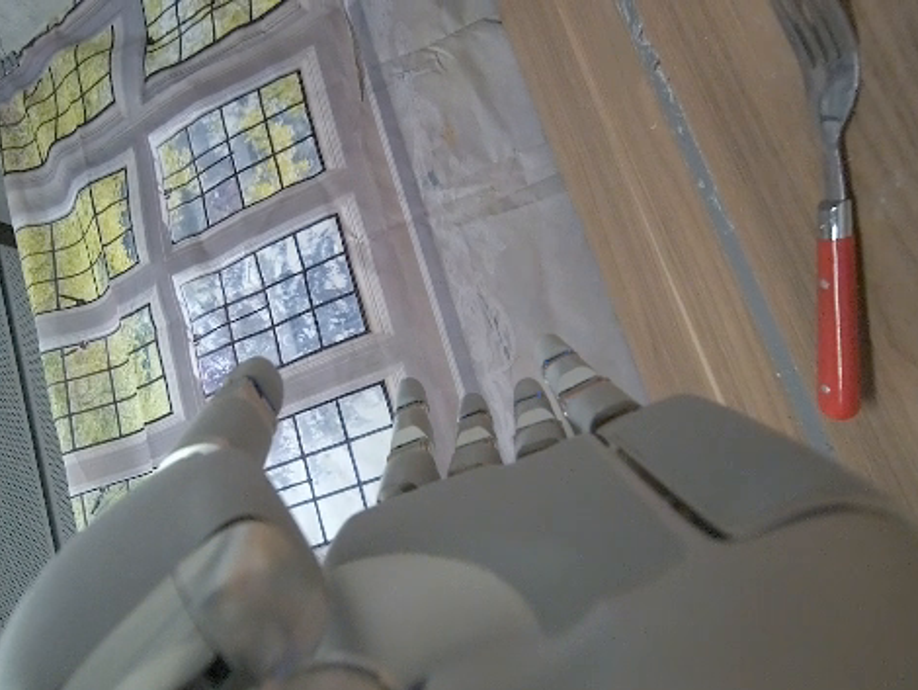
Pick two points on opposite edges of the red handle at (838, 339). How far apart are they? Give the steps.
True size ≈ 8.2 cm
Edges: (838, 239), (838, 419)
Size in pixels = 419 - 239 = 180 px
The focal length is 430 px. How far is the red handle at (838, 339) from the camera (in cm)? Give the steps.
Distance from the camera = focal length × true size / size in pixels = 430 × 8.2 / 180 = 19.6 cm
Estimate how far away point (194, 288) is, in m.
0.659
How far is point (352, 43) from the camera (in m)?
0.635
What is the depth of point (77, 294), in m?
0.761
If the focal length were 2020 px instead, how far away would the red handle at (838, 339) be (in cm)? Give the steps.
Distance from the camera = focal length × true size / size in pixels = 2020 × 8.2 / 180 = 92.0 cm
